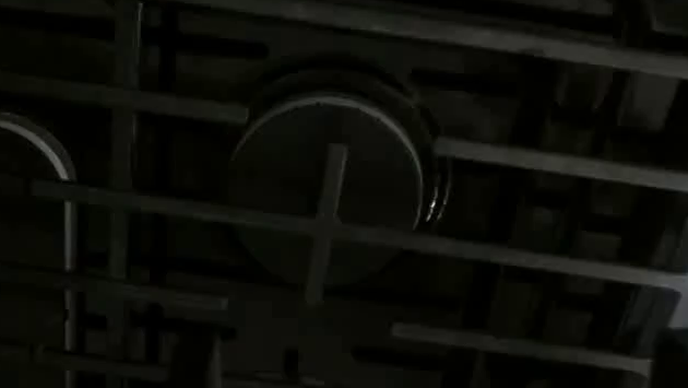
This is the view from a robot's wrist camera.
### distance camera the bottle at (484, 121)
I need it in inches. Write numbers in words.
Can't see any bottle.

### distance from camera to the spot at pixel (365, 319), in inches? Write numbers in words.
Nineteen inches.

### grates visible?
Yep.

### What is the distance between the camera and the spot at pixel (413, 322), in inches? Write numbers in words.
Eighteen inches.

